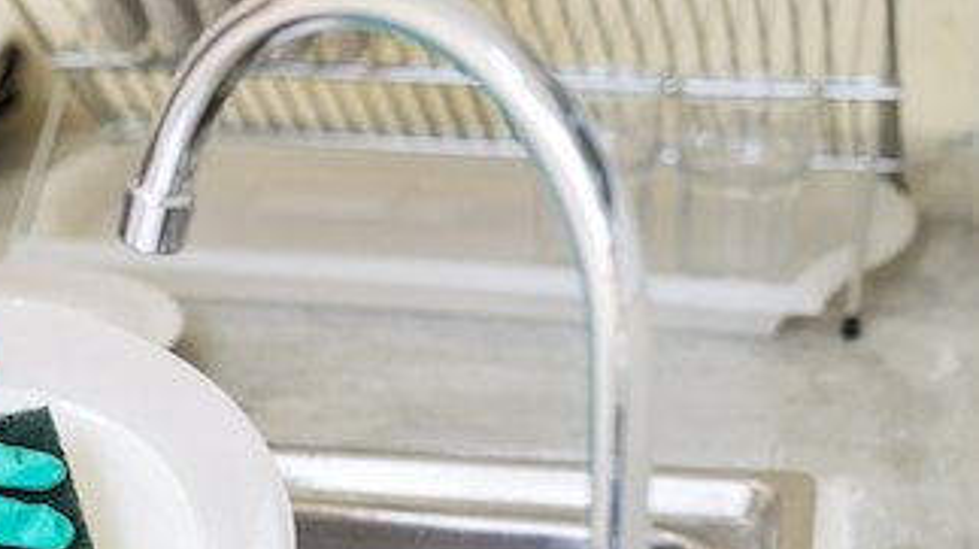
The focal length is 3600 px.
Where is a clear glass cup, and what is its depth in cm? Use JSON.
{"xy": [744, 177], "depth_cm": 183.8}
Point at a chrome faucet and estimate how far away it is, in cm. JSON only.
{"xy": [589, 253], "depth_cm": 113.8}
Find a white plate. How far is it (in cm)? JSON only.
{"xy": [147, 535], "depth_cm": 146.1}
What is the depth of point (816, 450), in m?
1.691
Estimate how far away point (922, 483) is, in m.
1.654
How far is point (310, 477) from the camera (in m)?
1.654
